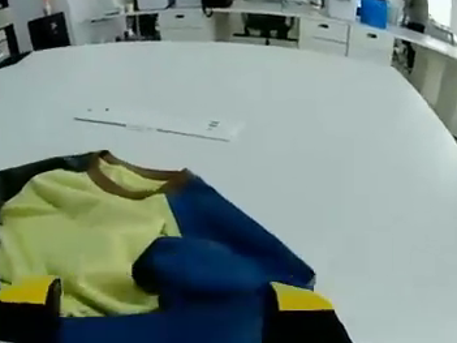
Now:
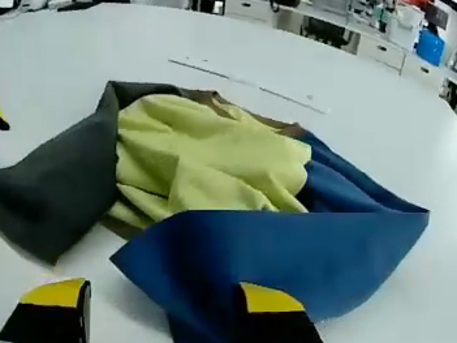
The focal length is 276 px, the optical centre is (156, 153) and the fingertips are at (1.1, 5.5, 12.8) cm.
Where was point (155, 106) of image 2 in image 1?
[41, 186]
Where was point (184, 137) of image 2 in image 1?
[61, 217]
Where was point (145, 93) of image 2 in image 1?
[32, 174]
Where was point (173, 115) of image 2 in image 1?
[54, 194]
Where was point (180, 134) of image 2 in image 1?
[59, 214]
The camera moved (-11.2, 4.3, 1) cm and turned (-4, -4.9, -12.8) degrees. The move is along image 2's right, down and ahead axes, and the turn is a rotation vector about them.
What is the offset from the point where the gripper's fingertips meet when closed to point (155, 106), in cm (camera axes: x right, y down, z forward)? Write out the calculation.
Match in image 1: (41, 186)
Lens distortion: too large to triangulate
Estimated depth ≈ 28.2 cm
Right of the camera = (x − centre x) × depth / focal length = (155 − 156) × 28.2 / 276 = -0.1 cm
Down from the camera = (y − centre y) × depth / focal length = (106 − 153) × 28.2 / 276 = -4.8 cm
Offset = (right, down, depth) − fingertips = (-0.1, -4.8, 28.2) − (1.1, 5.5, 12.8) = (-1.2, -10.3, 15.4) cm
Between the fingers? no
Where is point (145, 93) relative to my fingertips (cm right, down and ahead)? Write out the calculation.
Match in image 1: (32, 174)
Lens distortion: too large to triangulate
Estimated depth ≈ 32.2 cm
Right of the camera ≈ -1.4 cm
Down from the camera ≈ -7.2 cm
Offset = (right, down, depth) − fingertips = (-1.4, -7.2, 32.2) − (1.1, 5.5, 12.8) = (-2.5, -12.7, 19.4) cm
Between the fingers? no
